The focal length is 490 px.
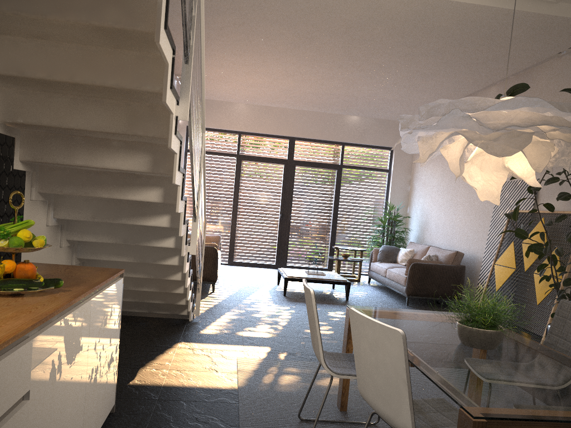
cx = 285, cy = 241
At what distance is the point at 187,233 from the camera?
12.4 ft

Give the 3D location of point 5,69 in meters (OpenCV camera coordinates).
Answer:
(-1.23, -0.75, 2.17)

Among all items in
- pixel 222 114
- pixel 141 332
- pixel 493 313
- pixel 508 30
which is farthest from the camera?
pixel 222 114

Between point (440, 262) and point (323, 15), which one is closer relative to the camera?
point (323, 15)

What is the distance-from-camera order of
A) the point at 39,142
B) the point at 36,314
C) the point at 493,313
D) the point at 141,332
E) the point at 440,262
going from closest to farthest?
the point at 36,314 < the point at 493,313 < the point at 39,142 < the point at 141,332 < the point at 440,262

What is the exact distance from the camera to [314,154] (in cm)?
1090

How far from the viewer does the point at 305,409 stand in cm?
331

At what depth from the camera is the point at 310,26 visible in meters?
5.60

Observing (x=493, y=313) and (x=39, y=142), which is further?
(x=39, y=142)

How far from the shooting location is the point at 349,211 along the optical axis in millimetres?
11083

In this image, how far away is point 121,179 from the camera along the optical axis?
3.11 meters

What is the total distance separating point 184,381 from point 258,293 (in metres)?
3.96

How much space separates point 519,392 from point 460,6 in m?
4.10

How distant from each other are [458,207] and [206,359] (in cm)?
594

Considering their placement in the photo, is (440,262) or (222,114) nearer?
(440,262)

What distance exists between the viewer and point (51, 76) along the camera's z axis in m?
2.20

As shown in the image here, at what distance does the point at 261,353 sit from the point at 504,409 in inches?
119

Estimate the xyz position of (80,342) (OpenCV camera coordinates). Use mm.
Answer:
(-900, 444, 2162)

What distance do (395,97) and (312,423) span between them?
6735 mm

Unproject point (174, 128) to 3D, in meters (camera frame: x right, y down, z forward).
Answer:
(-0.58, -0.58, 2.55)

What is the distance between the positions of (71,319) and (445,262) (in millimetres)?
6838

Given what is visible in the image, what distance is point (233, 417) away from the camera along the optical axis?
10.2ft

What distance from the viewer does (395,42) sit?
5.86m
